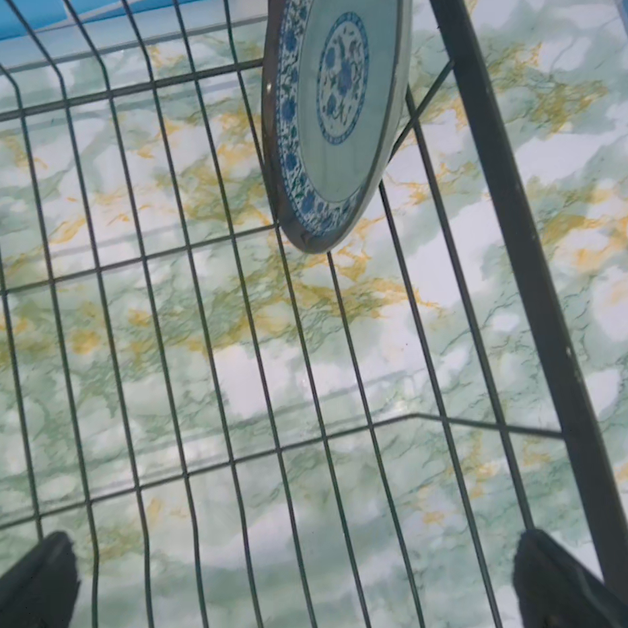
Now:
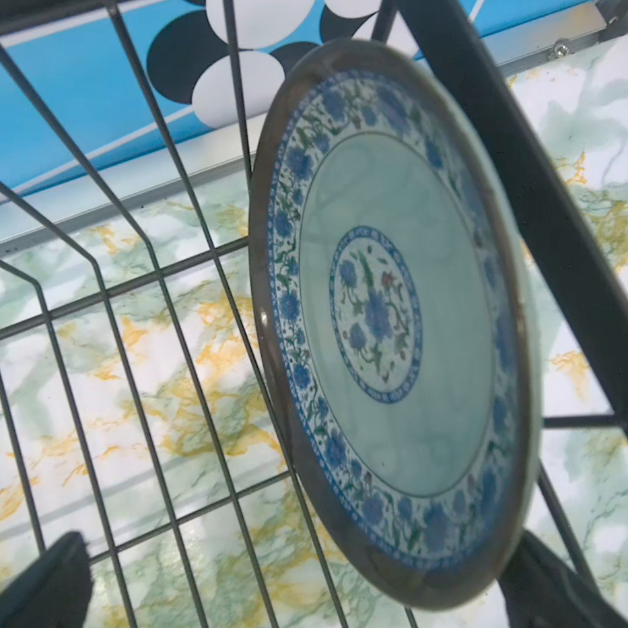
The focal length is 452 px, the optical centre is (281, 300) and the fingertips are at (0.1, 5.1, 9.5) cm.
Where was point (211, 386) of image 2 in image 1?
[223, 173]
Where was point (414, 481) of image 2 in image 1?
[340, 192]
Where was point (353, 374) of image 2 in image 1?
[322, 130]
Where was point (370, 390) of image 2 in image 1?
[329, 138]
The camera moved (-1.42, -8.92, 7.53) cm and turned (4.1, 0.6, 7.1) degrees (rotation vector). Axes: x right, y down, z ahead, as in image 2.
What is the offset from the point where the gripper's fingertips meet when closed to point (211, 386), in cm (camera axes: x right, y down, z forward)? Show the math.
In image 1: (223, 173)
Lens distortion: small, but non-square pixels can throw off triangulation
Depth by eye ≈ 22.1 cm
Right of the camera ≈ -3.5 cm
Down from the camera ≈ 3.9 cm
From the fingertips = (right, down, depth) - fingertips = (-3.5, 3.9, 22.1) - (0.1, 5.1, 9.5) = (-3.6, -1.2, 12.6) cm
Between the fingers? no
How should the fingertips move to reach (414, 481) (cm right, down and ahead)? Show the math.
In image 1: (340, 192)
Lens distortion: small, but non-square pixels can throw off triangulation
Depth by eye ≈ 12.5 cm
Right of the camera ≈ 3.7 cm
Down from the camera ≈ 4.7 cm
From the fingertips = (right, down, depth) - fingertips = (3.7, 4.7, 12.5) - (0.1, 5.1, 9.5) = (3.6, -0.4, 3.0) cm
Between the fingers? no
